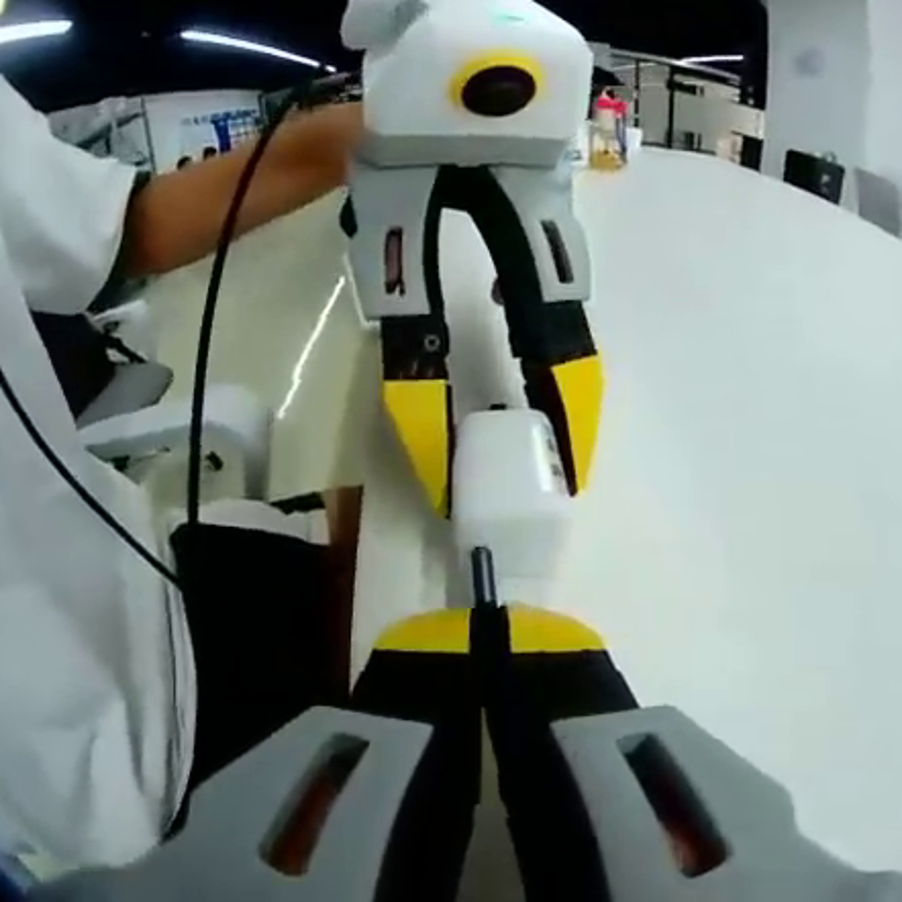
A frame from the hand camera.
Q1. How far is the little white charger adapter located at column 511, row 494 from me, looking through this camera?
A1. 12.8cm

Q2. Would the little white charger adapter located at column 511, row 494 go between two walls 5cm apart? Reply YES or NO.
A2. YES

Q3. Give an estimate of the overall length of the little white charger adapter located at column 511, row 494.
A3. 5.9cm

